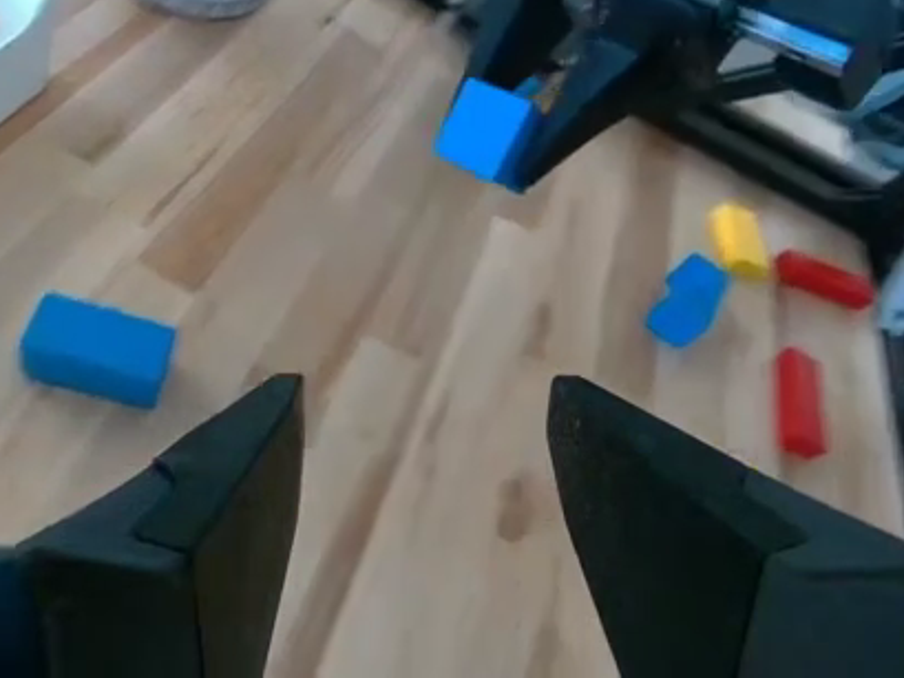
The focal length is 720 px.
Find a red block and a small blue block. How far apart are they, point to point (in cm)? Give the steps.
Red block: at (814, 277), depth ≈ 55.9 cm
Small blue block: at (96, 350), depth ≈ 31.2 cm
Offset in the image plane ≈ 46.9 cm
Depth offset = 55.9 − 31.2 = 24.7 cm
Distance = √(offset in the image plane² + depth offset²) = √(46.9² + 24.7²) = 53.0 cm
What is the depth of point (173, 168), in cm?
42.8
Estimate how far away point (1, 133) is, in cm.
40.2
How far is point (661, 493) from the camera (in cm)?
7.6
